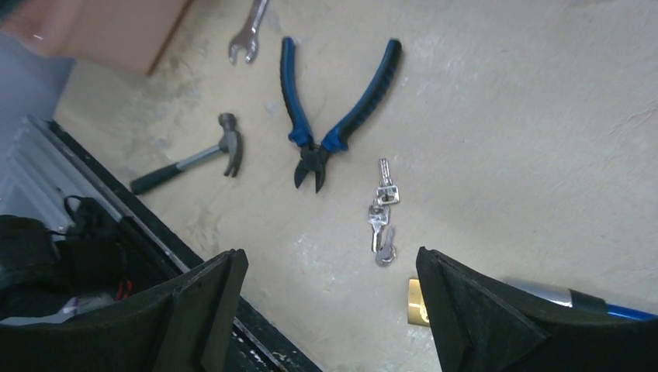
Q1. Judging by the camera image, is 'the gripper is not to the right of the wrench at (245, 40)' true or false?
A1. false

Q2. Should the operator aim the camera further right or left to push the small hammer at (229, 146) out of the frame sooner?
A2. right

Q3. If the robot turned its wrist camera as little as possible so that the small hammer at (229, 146) ended up dead centre, would it turn right or left?
A3. left

